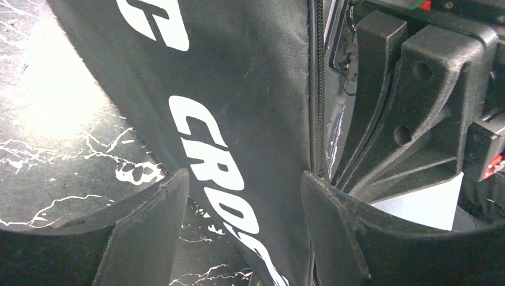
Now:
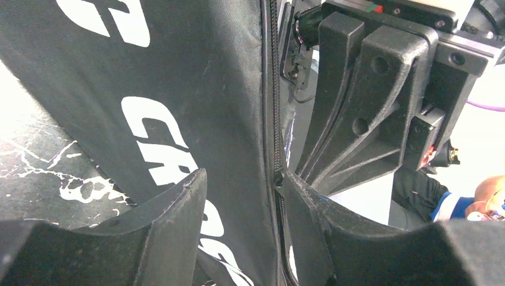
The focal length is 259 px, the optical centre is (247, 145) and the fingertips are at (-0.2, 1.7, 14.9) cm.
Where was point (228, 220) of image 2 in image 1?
[264, 218]
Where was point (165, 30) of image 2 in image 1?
[205, 35]
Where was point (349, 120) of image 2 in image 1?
[390, 127]
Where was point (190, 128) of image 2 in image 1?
[231, 128]
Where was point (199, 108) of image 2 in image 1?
[240, 109]
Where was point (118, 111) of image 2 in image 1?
[165, 107]
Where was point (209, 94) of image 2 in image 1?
[251, 96]
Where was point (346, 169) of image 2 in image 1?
[390, 177]
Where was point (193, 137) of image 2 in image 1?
[233, 137]
